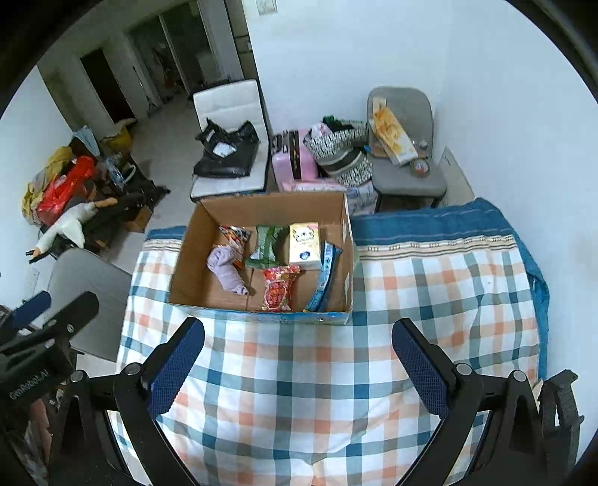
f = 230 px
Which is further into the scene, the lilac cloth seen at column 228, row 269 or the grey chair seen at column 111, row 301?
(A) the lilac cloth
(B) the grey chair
(B) the grey chair
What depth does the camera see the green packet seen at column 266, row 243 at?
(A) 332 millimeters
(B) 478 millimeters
(B) 478 millimeters
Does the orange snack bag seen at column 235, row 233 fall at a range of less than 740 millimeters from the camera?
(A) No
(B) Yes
(B) Yes
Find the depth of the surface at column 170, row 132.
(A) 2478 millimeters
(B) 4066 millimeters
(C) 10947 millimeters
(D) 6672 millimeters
(A) 2478 millimeters
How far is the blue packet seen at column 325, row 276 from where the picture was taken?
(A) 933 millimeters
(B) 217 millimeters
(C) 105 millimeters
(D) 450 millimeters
(D) 450 millimeters
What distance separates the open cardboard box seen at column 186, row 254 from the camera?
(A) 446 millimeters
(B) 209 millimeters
(A) 446 millimeters
